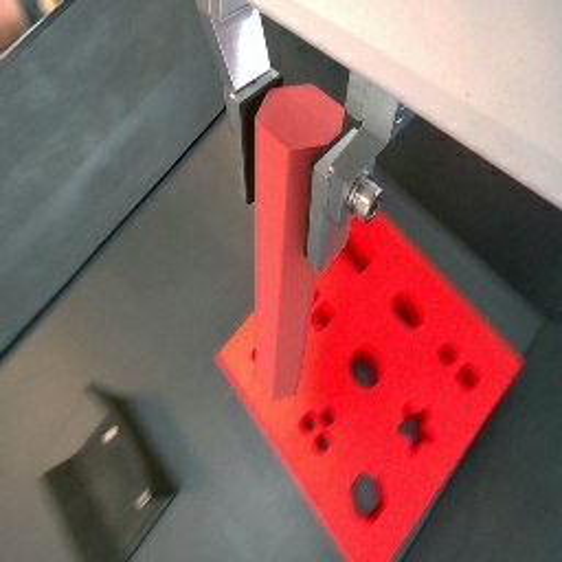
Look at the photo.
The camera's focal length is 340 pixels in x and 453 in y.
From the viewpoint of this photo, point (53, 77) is 466 millimeters away.
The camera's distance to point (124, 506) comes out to 401 millimeters.
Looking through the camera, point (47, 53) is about 460 millimeters away.
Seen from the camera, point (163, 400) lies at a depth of 439 millimeters.
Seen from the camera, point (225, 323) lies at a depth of 457 millimeters.
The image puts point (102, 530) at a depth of 390 millimeters.
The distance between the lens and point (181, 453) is 417 millimeters.
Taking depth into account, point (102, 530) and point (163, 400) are 124 millimeters apart.
